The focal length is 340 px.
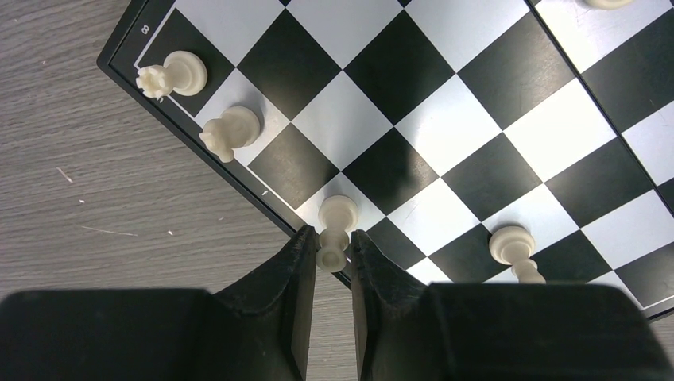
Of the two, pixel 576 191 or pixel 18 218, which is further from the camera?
pixel 18 218

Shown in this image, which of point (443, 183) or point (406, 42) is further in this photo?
point (443, 183)

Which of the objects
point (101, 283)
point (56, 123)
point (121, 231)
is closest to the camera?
point (56, 123)

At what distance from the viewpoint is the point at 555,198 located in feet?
0.498

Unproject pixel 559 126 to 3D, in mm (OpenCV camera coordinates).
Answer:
(90, -27, 138)

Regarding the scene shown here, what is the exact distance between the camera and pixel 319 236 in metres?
0.145

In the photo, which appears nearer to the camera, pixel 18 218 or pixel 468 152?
pixel 468 152

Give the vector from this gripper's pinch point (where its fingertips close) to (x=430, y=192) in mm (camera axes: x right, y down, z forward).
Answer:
(45, -18, 8)

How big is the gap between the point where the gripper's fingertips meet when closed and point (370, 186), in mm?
29

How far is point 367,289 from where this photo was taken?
80 mm

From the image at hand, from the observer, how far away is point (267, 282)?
8.4 cm

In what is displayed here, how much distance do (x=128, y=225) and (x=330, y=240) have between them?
5.70 inches

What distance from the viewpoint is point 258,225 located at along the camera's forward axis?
0.198m

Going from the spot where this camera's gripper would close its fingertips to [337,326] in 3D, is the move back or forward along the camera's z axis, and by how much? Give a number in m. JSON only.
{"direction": "forward", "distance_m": 0.079}

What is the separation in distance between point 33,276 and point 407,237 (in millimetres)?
262

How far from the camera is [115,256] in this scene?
8.79 inches

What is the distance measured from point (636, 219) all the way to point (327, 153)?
14.2cm

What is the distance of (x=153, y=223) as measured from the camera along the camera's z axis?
0.207 metres

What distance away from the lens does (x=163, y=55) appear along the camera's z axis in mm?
144

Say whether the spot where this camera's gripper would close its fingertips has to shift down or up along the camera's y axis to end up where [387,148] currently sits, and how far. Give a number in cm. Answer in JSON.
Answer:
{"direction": "up", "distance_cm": 3.7}

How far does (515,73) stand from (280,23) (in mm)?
93

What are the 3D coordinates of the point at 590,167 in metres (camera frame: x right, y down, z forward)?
(0.107, -0.010, 0.144)

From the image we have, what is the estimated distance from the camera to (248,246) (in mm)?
206

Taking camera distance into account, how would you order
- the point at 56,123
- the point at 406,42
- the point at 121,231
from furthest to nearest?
the point at 121,231, the point at 56,123, the point at 406,42

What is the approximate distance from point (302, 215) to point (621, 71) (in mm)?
142

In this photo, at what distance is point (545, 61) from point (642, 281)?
123 mm

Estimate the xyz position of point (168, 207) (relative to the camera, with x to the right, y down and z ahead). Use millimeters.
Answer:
(-98, 9, 200)
